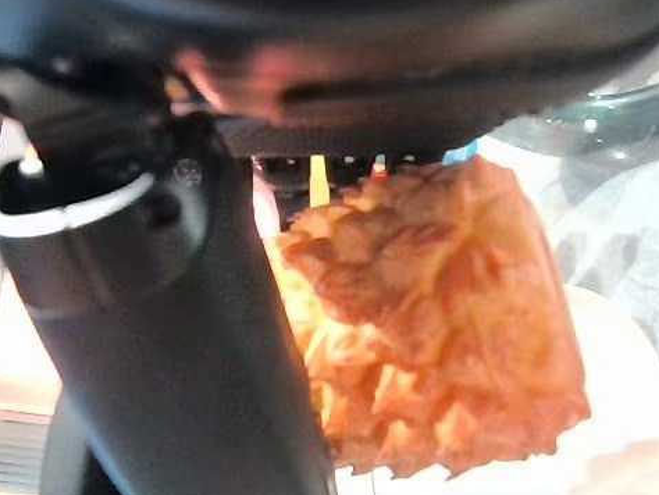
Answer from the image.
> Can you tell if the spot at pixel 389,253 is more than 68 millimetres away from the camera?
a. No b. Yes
b
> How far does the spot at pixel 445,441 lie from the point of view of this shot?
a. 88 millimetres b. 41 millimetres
a
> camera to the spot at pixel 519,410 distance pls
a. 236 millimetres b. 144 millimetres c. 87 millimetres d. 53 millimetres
c
